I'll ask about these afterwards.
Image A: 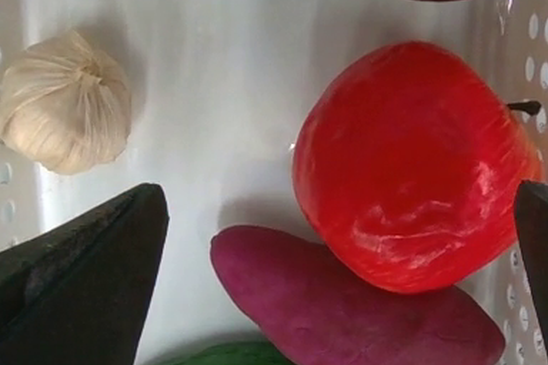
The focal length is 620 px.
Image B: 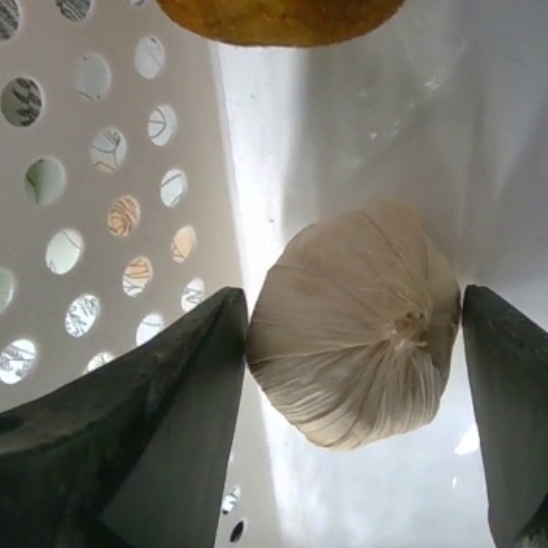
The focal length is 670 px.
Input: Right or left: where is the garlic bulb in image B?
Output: right
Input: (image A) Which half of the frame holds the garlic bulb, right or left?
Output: left
